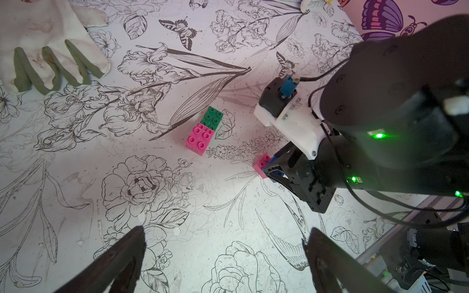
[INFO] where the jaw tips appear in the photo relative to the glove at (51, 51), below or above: Below.
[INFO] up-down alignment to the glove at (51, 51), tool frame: Up 9.4 cm.
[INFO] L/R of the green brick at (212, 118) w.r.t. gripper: Left.
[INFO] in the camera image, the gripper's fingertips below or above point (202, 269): Above.
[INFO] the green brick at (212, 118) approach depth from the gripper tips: 23.1 cm.
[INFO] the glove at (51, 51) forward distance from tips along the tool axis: 25.4 cm.
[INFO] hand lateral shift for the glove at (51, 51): Left 29.9 cm.
